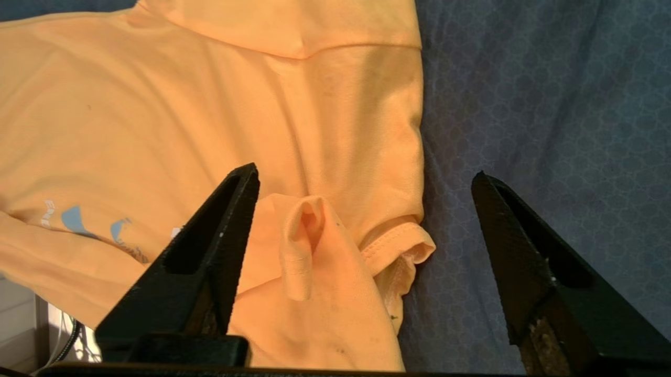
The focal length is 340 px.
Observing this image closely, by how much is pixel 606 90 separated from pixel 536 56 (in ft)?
0.114

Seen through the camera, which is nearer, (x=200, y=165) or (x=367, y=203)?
(x=367, y=203)

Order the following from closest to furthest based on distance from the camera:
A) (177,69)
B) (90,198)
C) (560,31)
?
(560,31) < (177,69) < (90,198)

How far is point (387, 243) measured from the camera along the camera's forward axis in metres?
0.170

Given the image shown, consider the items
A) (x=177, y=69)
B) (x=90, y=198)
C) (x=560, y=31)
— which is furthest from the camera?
(x=90, y=198)

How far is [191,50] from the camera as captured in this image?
0.212 metres

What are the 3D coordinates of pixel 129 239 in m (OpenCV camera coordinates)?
(-0.167, 0.041, 0.267)

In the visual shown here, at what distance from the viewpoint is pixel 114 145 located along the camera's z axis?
26.6 cm

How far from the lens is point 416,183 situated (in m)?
0.174

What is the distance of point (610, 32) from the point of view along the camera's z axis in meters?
0.153

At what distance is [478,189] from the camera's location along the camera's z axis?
0.119 meters

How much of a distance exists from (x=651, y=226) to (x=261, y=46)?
0.221 m

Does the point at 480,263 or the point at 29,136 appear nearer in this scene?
the point at 480,263

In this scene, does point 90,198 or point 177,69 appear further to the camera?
point 90,198

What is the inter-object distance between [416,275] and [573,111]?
0.112m

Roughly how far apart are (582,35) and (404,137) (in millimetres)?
93

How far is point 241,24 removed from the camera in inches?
7.66

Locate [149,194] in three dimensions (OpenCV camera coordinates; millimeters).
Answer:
(-144, 5, 254)

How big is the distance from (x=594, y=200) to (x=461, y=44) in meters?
0.101

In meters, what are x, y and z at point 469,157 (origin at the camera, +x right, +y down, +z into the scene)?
(0.068, -0.016, 0.176)

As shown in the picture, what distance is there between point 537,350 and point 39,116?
410mm

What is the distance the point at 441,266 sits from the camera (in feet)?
0.586

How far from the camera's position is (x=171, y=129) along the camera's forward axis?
0.776ft
